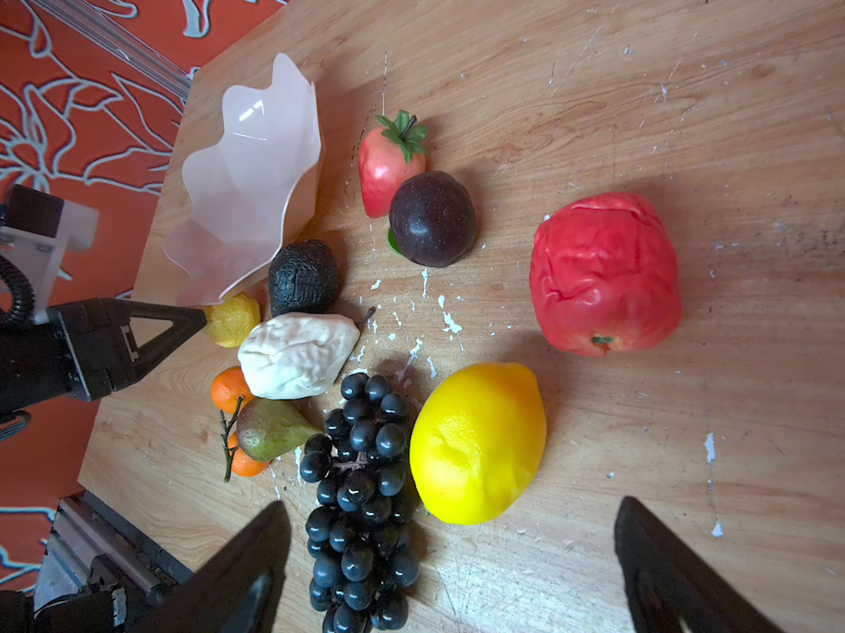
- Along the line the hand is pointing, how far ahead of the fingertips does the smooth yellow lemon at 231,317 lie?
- Roughly 26.0 cm ahead of the tips.
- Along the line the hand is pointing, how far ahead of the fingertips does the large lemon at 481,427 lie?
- Roughly 7.2 cm ahead of the tips.
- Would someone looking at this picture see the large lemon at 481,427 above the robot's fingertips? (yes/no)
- Yes.
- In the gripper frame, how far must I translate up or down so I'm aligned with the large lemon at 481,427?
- The gripper's vertical error to the large lemon at 481,427, expressed in its own frame, is 3.7 cm down.
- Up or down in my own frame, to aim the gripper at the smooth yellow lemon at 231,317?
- In the tool frame, pointing straight at the smooth yellow lemon at 231,317 requires the gripper to move down.
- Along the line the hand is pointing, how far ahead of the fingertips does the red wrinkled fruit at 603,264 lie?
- Roughly 8.4 cm ahead of the tips.
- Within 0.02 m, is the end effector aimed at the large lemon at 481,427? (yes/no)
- No.
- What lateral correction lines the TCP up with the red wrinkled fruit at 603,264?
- Roughly 6.2 cm right for the red wrinkled fruit at 603,264.
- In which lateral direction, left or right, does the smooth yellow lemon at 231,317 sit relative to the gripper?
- Left!
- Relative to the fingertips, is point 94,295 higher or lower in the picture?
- In the picture, point 94,295 appears higher than the fingertips.
